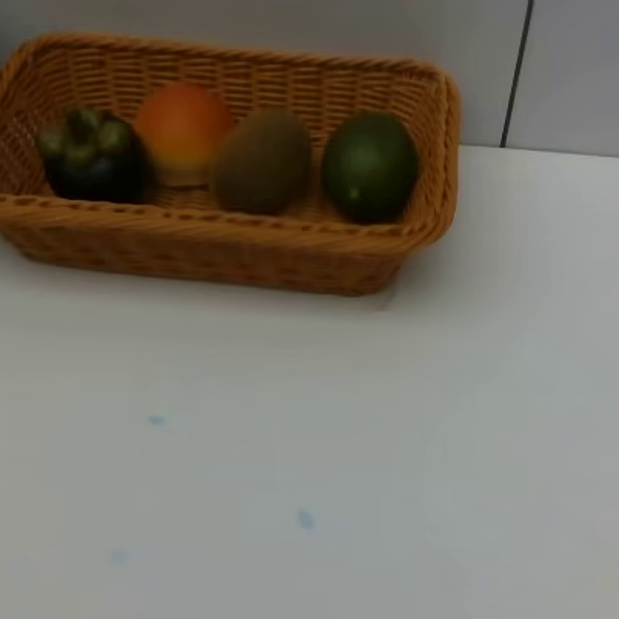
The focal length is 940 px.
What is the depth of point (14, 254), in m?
0.592
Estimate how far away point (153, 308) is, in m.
0.562
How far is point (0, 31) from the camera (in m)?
0.674
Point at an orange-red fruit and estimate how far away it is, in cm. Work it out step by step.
Position in the image: (184, 123)
Edge pixels: (158, 178), (200, 87)
Apparent size = √((200 - 158)² + (178 - 87)²) = 100 px
Physical size ≈ 6.6 cm
Depth = focal length × physical size / apparent size = 940 × 6.6 / 100 = 62.0 cm
